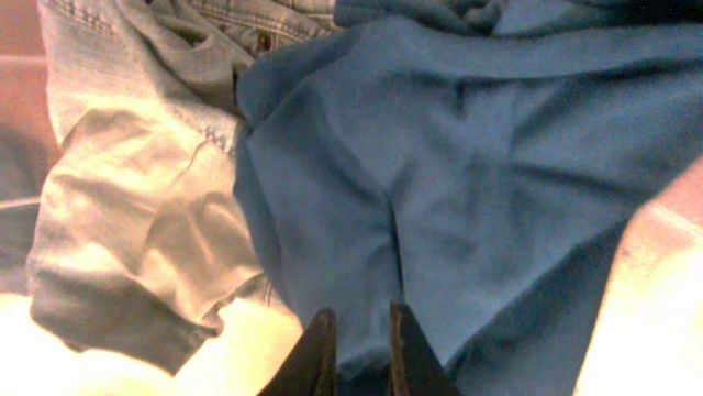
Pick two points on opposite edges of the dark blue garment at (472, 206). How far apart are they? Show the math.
Physical span ≈ 21.0 cm
Opposite edges: (240, 201), (633, 210)
Span in pixels = √((633 - 240)² + (210 - 201)²) = 393 px
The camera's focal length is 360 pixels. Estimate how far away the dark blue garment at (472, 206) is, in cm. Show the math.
Depth = focal length · physical span / span in pixels = 360 · 21.0 / 393 = 19.2 cm
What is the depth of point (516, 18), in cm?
17.4
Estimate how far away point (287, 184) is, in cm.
19.4
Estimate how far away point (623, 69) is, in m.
0.170
